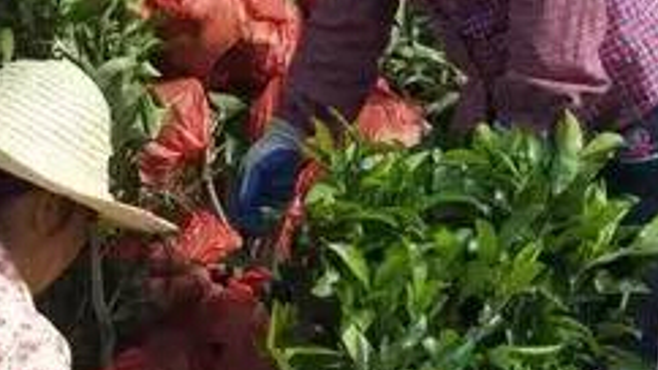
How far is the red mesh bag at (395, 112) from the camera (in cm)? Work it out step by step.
Edges: (365, 101), (421, 139)
Physical span ≈ 13.7 cm
Apparent span = sqrt((421 - 365)^2 + (139 - 101)^2) = 68 px
Focal length ≈ 1900 px
Depth = focal length * physical span / apparent span = 1900 * 13.7 / 68 = 382.8 cm
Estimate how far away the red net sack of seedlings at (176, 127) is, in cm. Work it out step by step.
Edges: (184, 78), (165, 189)
Physical span ≈ 22.1 cm
Apparent span = sqrt((184 - 165)^2 + (189 - 78)^2) = 113 px
Depth = focal length * physical span / apparent span = 1900 * 22.1 / 113 = 371.6 cm
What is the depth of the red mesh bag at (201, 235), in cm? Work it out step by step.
Edges: (183, 224), (231, 257)
Physical span ≈ 11.3 cm
Apparent span = sqrt((231 - 183)^2 + (257 - 224)^2) = 58 px
Depth = focal length * physical span / apparent span = 1900 * 11.3 / 58 = 370.2 cm
